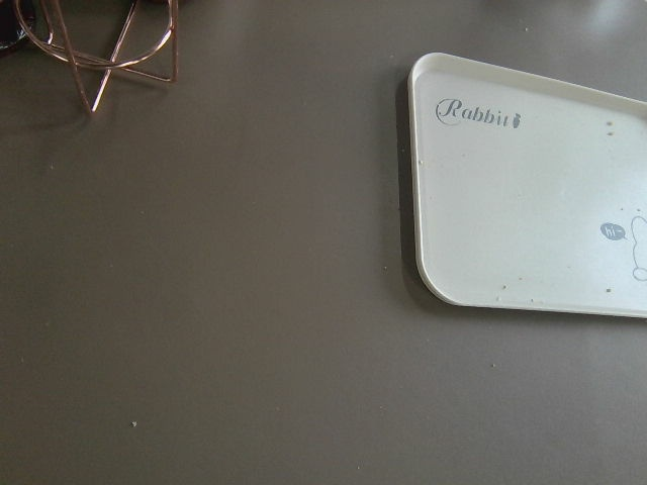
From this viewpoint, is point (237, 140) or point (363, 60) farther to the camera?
point (363, 60)

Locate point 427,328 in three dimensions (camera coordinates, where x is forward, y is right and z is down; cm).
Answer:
(34.3, 7.5, 6.1)

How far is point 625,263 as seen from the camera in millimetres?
417

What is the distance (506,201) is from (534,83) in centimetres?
13.1

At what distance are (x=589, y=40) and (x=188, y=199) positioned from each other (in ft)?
1.481

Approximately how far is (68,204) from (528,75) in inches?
15.77

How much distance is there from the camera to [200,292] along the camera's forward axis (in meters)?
0.304

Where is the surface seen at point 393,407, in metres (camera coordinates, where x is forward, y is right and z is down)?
(0.319, 0.047, 0.110)

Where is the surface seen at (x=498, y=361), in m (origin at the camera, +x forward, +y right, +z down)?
(0.352, 0.131, 0.087)

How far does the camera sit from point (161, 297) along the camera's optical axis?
0.296m

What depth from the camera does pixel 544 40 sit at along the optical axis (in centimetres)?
47.2

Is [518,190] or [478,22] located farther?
[478,22]

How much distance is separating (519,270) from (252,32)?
28.6cm

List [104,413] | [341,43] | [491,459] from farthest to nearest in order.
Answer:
[341,43], [491,459], [104,413]

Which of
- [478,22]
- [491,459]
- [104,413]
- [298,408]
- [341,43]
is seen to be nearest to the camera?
[104,413]

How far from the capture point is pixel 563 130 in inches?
17.37

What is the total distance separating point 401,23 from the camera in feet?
1.386

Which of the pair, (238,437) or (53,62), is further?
(53,62)

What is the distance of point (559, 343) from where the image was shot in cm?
37.3

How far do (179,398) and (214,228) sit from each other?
0.110 metres

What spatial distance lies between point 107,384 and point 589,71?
51.8 centimetres

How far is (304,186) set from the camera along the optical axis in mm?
347

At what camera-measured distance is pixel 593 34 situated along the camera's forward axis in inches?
19.63
